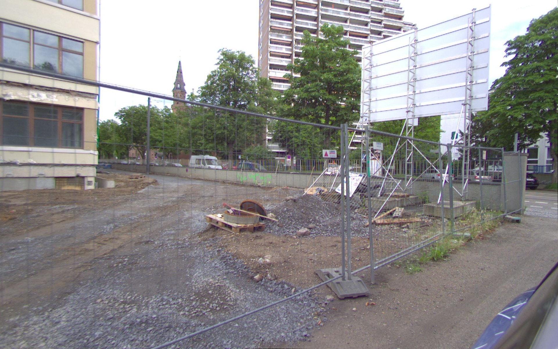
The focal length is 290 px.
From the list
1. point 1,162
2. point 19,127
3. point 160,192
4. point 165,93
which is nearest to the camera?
point 165,93

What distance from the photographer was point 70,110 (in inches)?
735

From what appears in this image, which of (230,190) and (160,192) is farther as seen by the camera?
(230,190)

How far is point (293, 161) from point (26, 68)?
186ft

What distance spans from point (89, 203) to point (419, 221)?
425 inches

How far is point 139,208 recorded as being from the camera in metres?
9.48

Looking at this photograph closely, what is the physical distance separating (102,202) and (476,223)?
11.9 m

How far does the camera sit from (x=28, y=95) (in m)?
16.7

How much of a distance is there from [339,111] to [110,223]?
14.9m

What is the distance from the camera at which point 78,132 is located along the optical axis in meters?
18.5

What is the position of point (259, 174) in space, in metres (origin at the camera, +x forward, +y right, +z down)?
(20.04, -1.08, 0.24)

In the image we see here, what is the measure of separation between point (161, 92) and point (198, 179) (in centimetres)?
2601

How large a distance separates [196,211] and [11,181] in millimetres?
14606

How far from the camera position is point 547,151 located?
107ft

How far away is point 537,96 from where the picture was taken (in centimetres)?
2206

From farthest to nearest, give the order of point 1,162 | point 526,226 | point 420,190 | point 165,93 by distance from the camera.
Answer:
point 1,162, point 420,190, point 526,226, point 165,93

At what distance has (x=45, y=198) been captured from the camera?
10947 millimetres

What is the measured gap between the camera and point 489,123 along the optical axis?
2918 centimetres

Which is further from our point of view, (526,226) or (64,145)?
(64,145)

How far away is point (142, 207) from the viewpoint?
972cm

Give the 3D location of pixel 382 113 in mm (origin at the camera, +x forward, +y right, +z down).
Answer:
(12791, 4760, -2465)

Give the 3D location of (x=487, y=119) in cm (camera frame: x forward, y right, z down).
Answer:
(2587, 1902, -445)

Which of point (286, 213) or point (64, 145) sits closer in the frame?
point (286, 213)
